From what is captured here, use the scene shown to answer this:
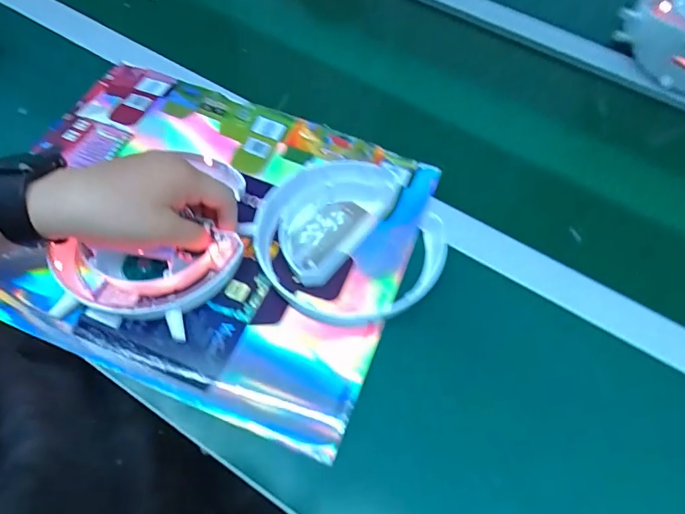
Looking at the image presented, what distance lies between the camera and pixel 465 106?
72.8 cm

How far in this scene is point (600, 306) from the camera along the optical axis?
382 millimetres

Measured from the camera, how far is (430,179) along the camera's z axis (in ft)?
1.407

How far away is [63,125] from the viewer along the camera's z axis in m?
0.449

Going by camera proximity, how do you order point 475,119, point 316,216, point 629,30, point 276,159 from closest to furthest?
point 316,216
point 276,159
point 629,30
point 475,119

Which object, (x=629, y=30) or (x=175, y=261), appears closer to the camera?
(x=175, y=261)

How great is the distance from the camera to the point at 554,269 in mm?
394

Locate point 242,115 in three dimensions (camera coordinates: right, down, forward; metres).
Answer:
(-0.105, -0.148, 0.461)

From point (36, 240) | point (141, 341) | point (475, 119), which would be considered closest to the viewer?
point (36, 240)

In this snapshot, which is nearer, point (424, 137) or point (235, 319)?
point (235, 319)

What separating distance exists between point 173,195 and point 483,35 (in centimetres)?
48.6

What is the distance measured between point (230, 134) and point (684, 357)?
46.0 centimetres

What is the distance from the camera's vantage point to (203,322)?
0.345 m

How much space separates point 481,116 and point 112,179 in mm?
628

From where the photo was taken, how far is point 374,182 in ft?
1.307

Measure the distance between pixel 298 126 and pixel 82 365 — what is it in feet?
0.934

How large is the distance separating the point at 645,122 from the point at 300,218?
510mm

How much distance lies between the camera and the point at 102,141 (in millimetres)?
440

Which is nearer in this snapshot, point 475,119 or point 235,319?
point 235,319

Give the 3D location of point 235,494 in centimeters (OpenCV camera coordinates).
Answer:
(-9.8, 21.7, 40.2)

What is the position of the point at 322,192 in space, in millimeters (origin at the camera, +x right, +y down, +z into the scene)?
(-18, -58, 396)

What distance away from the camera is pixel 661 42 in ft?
1.683

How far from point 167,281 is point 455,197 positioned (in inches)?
10.47
